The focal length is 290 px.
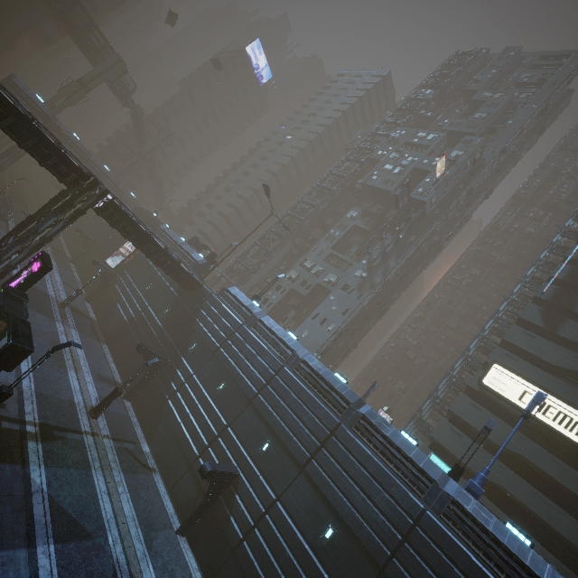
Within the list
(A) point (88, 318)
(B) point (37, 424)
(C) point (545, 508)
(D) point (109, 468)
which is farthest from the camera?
(A) point (88, 318)

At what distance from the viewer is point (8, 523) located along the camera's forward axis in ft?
38.2

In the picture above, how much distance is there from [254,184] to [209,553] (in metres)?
62.7

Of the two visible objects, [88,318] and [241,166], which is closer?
[88,318]

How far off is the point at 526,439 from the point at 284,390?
2080 centimetres

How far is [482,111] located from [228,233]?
52.7 m

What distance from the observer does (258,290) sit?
4762 cm

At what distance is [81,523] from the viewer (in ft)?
45.8

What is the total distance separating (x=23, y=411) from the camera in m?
16.4

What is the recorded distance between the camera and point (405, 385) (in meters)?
53.5

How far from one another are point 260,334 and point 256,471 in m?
10.4

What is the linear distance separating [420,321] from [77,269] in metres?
62.7

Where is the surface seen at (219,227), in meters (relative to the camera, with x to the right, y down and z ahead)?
(-15.30, -13.52, 63.16)

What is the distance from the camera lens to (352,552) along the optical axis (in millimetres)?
15336

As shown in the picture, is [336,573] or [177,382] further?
[177,382]

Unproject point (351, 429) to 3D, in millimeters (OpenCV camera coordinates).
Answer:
(4113, 9202, 18938)

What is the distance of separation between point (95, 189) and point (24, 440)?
18394 millimetres

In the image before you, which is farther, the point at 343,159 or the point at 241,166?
the point at 241,166

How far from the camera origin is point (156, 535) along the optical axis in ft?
55.2

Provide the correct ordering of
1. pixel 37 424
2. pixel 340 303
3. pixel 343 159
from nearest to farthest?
pixel 37 424, pixel 340 303, pixel 343 159

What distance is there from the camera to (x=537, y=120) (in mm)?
53781

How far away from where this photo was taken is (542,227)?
62344 millimetres

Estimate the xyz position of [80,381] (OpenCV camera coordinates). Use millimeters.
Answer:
(-16365, 7277, 22719)
